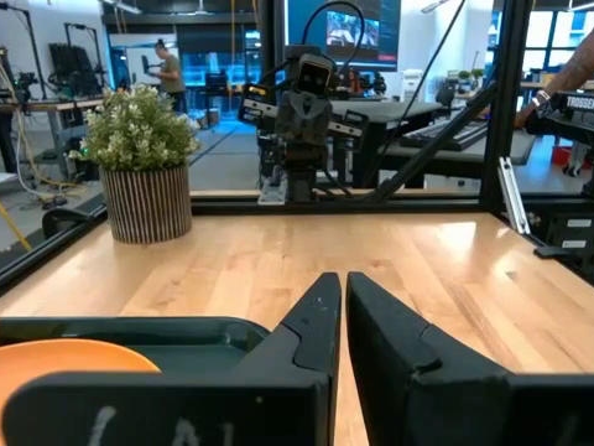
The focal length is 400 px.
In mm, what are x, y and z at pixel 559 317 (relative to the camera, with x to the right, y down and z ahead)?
(282, 101, 417)

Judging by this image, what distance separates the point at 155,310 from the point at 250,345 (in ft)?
0.461

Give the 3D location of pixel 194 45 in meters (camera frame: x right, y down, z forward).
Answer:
(-1.341, -2.339, 5.310)

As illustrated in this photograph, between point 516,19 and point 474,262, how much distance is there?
41.5cm

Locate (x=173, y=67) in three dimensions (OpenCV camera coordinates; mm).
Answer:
(-1573, -1989, 5171)

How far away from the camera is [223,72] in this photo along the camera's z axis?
17.787 ft

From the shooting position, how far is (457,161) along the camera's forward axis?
0.908m

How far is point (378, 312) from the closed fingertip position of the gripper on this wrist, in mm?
30

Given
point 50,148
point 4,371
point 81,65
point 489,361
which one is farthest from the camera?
point 81,65

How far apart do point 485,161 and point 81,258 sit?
69.7 centimetres

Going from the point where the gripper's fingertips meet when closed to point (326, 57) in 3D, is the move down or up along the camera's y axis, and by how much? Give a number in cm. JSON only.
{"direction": "up", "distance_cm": 26.3}

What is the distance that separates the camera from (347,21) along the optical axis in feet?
4.041

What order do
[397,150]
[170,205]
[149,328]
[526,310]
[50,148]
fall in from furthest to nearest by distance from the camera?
[50,148]
[397,150]
[170,205]
[526,310]
[149,328]

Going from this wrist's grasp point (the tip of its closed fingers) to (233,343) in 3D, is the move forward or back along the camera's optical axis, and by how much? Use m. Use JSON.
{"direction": "forward", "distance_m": 0.266}

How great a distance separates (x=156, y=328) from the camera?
0.384m

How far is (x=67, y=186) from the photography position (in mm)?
3897

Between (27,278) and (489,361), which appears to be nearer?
(489,361)

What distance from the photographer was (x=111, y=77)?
518.3 centimetres

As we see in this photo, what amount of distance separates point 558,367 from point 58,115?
15.252 ft

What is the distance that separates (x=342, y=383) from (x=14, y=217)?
364.6 cm

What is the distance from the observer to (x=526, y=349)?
1.204 ft

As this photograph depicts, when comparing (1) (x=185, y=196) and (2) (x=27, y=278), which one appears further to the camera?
(1) (x=185, y=196)

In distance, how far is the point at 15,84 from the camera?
3.786m

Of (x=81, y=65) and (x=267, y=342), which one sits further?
(x=81, y=65)

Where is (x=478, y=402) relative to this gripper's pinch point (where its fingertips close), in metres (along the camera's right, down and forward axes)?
(0.005, -0.002, -0.070)

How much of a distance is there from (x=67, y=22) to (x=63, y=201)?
2554 millimetres

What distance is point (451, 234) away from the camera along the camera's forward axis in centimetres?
64.3
